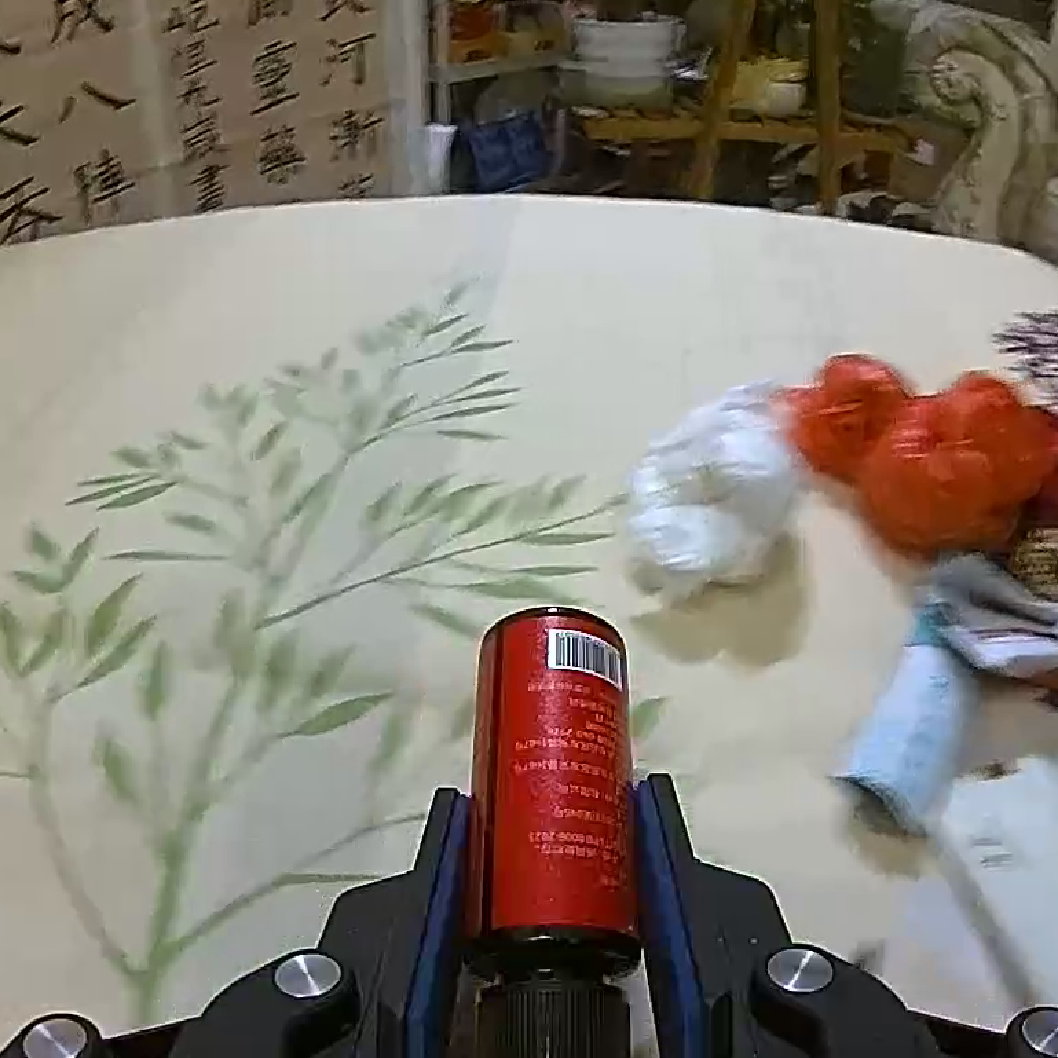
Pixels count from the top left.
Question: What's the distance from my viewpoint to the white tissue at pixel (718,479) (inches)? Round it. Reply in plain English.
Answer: The white tissue at pixel (718,479) has a depth from the camera of 7 inches.

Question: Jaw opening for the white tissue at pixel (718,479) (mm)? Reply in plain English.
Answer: The physical width of the white tissue at pixel (718,479) comes out to 43 millimeters.

